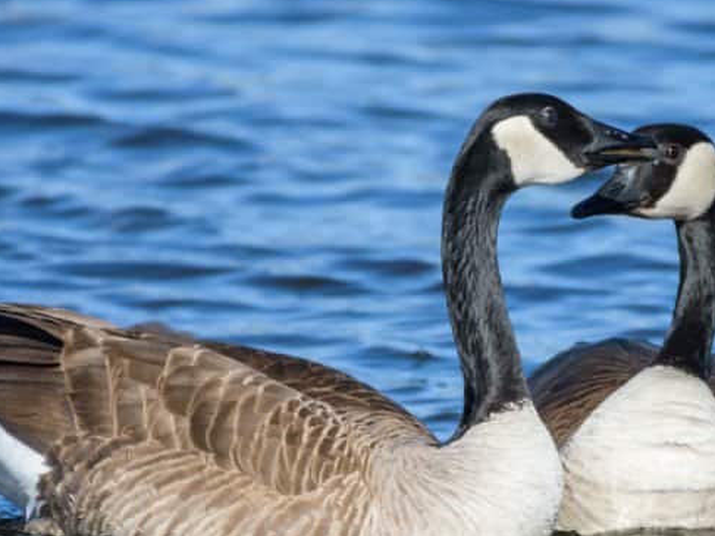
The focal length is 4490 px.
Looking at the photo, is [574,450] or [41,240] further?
[41,240]

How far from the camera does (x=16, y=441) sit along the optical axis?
1959 centimetres

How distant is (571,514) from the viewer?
799 inches

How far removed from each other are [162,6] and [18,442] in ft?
69.2

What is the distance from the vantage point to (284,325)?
27249mm

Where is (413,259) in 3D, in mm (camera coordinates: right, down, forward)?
(369, -58, 29657)

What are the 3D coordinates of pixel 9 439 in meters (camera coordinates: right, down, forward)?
(-1.52, 0.75, 19.62)

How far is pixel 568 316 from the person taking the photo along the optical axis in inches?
1097

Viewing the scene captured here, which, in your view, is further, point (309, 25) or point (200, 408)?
point (309, 25)

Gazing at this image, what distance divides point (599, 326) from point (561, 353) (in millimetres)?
4272

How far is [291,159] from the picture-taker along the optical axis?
33.3 metres

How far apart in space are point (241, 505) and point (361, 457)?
0.55m

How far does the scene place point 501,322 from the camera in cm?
1943

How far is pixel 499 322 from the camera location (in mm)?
19419

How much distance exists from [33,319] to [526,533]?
7.74 feet

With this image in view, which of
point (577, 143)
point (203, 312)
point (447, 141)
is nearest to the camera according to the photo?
point (577, 143)

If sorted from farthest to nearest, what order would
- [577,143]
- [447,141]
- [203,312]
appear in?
[447,141]
[203,312]
[577,143]

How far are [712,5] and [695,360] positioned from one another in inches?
809

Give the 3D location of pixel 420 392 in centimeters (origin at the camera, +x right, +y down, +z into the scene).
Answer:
(36, 70, 2524)

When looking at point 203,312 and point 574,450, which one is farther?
point 203,312

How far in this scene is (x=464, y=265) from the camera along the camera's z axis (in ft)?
63.8

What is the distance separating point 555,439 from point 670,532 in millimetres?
1148

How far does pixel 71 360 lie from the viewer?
19.5m
